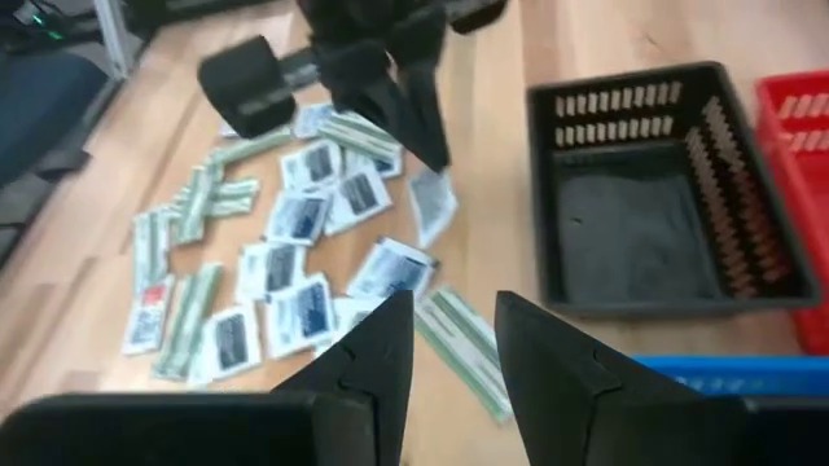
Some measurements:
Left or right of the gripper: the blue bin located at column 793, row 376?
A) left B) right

B

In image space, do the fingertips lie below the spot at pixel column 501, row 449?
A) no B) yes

A

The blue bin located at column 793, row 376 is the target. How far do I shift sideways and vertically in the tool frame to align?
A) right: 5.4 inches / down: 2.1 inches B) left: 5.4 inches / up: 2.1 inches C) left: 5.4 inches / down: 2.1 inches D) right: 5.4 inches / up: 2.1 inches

A

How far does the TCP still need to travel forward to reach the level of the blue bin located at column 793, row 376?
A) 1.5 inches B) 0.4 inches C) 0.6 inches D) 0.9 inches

A

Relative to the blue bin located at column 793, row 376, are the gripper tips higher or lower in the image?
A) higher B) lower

A

